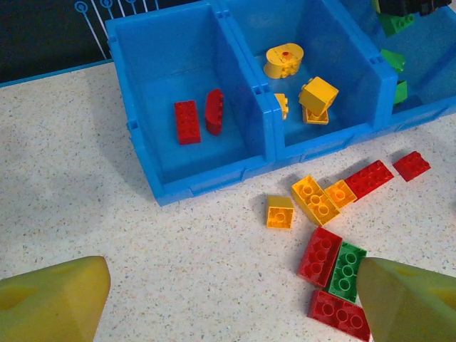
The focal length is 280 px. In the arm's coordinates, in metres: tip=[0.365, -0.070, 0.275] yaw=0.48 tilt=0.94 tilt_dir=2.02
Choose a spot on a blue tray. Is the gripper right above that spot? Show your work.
Blue tray: at (179, 53)
Going straight down, the gripper lands at: (222, 298)
Gap right in the picture ≈ -0.075 m
Gap up in the picture ≈ 0.340 m
Picture right, in the arm's axes = (cos(yaw), sin(yaw)) = (cos(0.48), sin(0.48)) = (0.887, 0.462)
Picture up, in the arm's axes = (-sin(yaw), cos(yaw)) = (-0.462, 0.887)
Move = gap right × picture right + gap up × picture up = -0.075 × (0.887, 0.462) + 0.340 × (-0.462, 0.887) = (-0.224, 0.267) m
Target = tip + move = (0.365, -0.070) + (-0.224, 0.267) = (0.141, 0.197) m
Distance to move = √((-0.224)² + 0.267²) = 0.349 m
Lined up (within 0.02 m)? 0.349 ≥ 0.02, so no
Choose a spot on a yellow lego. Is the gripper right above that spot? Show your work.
Yellow lego: at (315, 203)
Going straight down, the gripper lands at: (222, 298)
Gap right in the picture ≈ 0.119 m
Gap up in the picture ≈ 0.114 m
Picture right, in the arm's axes = (cos(yaw), sin(yaw)) = (cos(0.48), sin(0.48)) = (0.887, 0.462)
Picture up, in the arm's axes = (-sin(yaw), cos(yaw)) = (-0.462, 0.887)
Move = gap right × picture right + gap up × picture up = 0.119 × (0.887, 0.462) + 0.114 × (-0.462, 0.887) = (0.053, 0.156) m
Target = tip + move = (0.365, -0.070) + (0.053, 0.156) = (0.418, 0.086) m
Distance to move = √(0.053² + 0.156²) = 0.165 m
Lined up (within 0.02 m)? 0.165 ≥ 0.02, so no
